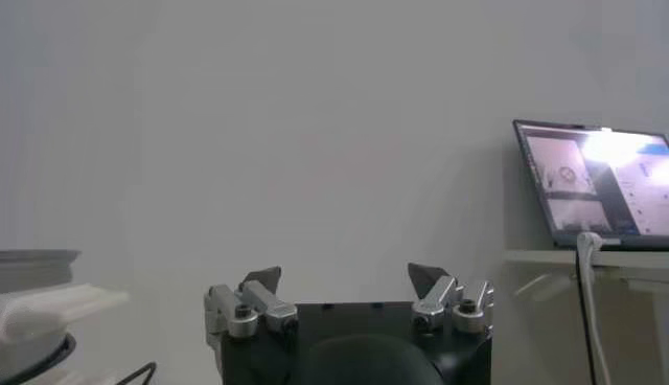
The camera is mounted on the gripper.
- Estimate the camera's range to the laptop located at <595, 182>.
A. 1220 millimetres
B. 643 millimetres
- B. 643 millimetres
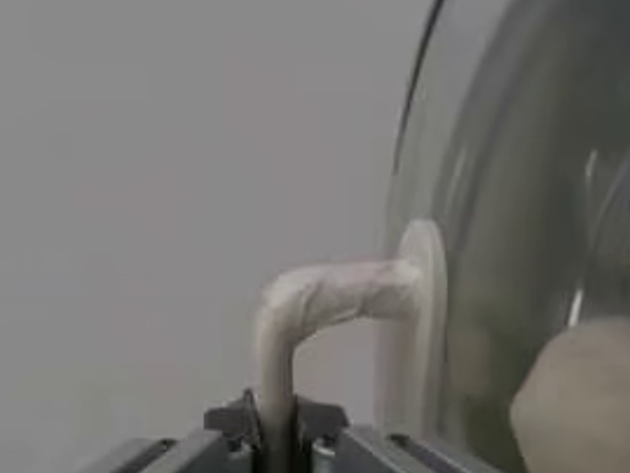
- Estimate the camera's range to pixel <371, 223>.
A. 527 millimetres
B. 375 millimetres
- A. 527 millimetres
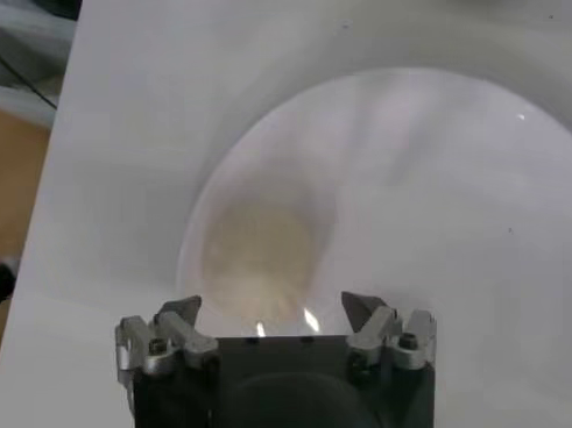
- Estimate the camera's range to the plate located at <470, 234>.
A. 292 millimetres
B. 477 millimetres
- A. 292 millimetres
